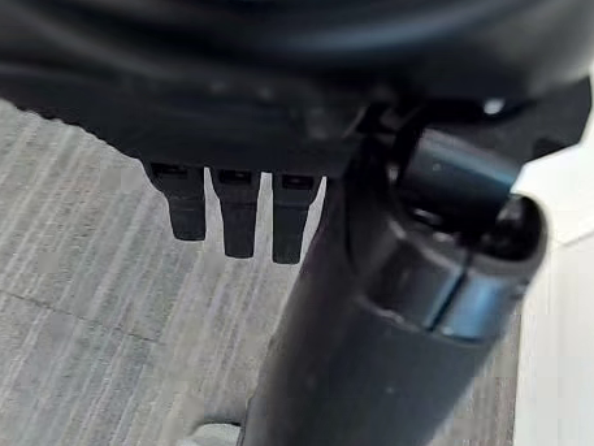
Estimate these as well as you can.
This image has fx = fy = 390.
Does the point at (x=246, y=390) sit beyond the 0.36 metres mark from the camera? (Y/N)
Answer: Y
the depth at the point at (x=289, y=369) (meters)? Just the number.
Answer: 0.067
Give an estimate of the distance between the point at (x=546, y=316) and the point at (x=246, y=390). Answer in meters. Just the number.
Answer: 0.606
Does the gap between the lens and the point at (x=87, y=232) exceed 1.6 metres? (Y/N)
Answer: N
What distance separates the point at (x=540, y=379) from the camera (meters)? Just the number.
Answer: 0.716
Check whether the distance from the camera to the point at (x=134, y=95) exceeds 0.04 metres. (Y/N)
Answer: Y
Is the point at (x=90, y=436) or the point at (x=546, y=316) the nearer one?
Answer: point at (x=90, y=436)
